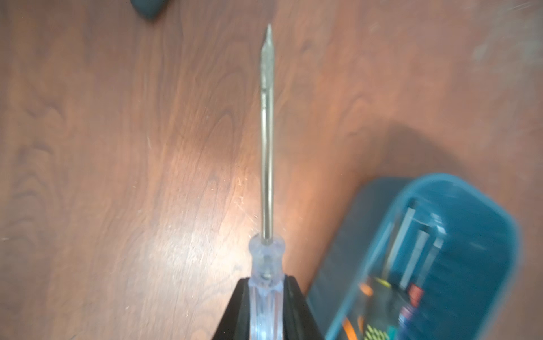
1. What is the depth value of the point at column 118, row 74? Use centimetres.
16.3
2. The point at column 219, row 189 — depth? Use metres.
0.191
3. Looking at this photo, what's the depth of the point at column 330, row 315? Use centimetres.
17.2
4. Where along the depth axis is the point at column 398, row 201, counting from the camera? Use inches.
6.3
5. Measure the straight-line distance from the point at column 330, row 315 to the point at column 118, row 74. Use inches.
10.7
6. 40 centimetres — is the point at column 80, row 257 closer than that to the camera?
yes
